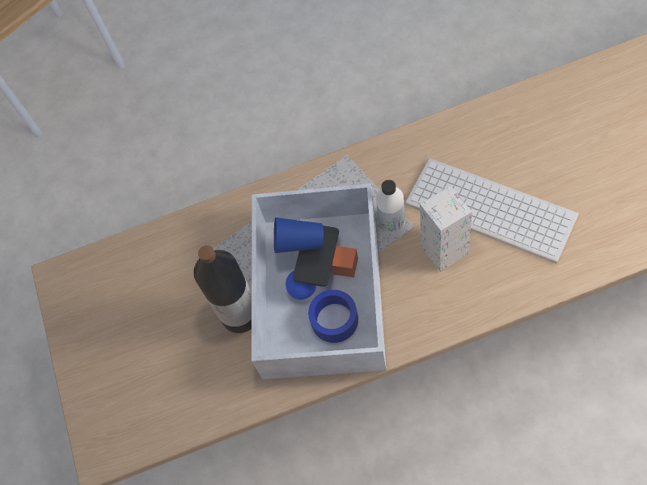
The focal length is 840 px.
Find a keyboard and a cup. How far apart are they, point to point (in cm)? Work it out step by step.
Keyboard: at (500, 210), depth: about 186.4 cm
Cup: at (297, 235), depth: about 176.0 cm
Offset in the image plane: about 45.0 cm
Depth offset = 186.4 - 176.0 = 10.4 cm
Total distance = sqrt(offset in the image plane^2 + depth offset^2) = sqrt(45.0^2 + 10.4^2) = 46.2 cm
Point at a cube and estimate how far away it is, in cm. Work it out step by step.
Location: (344, 261)
Opposite edges: (343, 275), (347, 247)
Span in the image = sqrt((347 - 343)^2 + (275 - 247)^2) = 28 px
Real span: about 6.0 cm
Depth = focal length * real span / span in the image = 840 * 6.0 / 28 = 180.0 cm
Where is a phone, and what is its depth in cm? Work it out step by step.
Location: (317, 260)
Opposite edges: (299, 251), (332, 258)
Span in the image = sqrt((332 - 299)^2 + (258 - 251)^2) = 34 px
Real span: about 7.3 cm
Depth = focal length * real span / span in the image = 840 * 7.3 / 34 = 180.4 cm
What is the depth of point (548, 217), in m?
1.839
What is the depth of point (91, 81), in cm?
298.7
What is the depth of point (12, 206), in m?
2.787
